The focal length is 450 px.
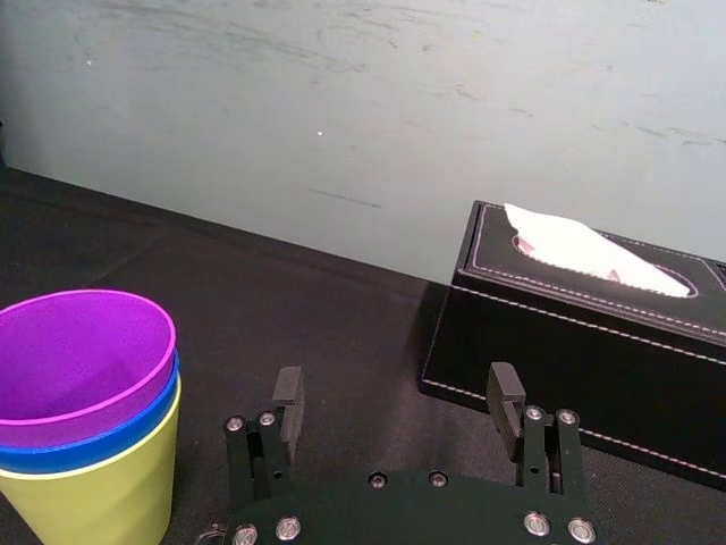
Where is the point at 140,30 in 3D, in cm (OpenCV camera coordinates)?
(-33.7, -37.0, 65.7)

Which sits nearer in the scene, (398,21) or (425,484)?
(425,484)

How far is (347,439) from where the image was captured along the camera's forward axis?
0.256m

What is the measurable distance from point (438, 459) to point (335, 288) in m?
0.176

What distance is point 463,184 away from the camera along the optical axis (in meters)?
0.623

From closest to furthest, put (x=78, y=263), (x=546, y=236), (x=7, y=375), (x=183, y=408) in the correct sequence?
1. (x=7, y=375)
2. (x=183, y=408)
3. (x=546, y=236)
4. (x=78, y=263)

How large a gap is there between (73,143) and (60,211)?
46.5 centimetres

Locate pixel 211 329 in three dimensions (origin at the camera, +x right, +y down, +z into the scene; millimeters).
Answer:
(-111, 36, 318)

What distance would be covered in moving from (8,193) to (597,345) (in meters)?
0.535

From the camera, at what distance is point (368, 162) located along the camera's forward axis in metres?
0.648

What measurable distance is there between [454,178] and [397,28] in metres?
0.204

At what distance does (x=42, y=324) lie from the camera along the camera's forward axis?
0.163 metres

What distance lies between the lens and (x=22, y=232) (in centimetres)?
38.6

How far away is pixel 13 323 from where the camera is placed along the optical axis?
0.506ft

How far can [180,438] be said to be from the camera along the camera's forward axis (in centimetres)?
23.9

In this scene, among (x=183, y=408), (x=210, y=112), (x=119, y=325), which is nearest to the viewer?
(x=119, y=325)

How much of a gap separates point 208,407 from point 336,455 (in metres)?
0.081

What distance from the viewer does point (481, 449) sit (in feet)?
0.867

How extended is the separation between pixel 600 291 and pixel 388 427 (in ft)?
0.478

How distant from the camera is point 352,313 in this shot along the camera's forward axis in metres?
0.359

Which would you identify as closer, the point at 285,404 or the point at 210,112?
the point at 285,404

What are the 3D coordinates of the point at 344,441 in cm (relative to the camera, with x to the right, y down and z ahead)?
(-1.3, 9.2, 25.4)

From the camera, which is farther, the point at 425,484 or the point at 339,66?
the point at 339,66
